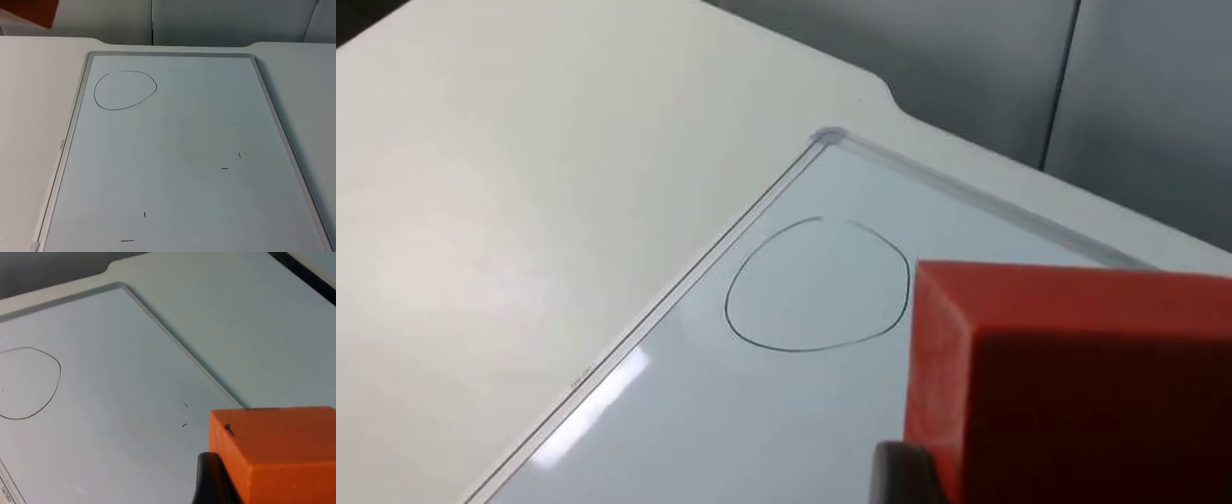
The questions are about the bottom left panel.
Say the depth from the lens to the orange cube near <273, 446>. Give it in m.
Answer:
0.091 meters
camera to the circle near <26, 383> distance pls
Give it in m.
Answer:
0.515 meters
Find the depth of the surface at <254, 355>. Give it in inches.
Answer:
27.0 inches
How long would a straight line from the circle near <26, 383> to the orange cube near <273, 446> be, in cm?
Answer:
49.6 centimeters
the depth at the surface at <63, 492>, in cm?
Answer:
43.1 centimeters
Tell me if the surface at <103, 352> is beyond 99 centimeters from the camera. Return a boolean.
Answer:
False
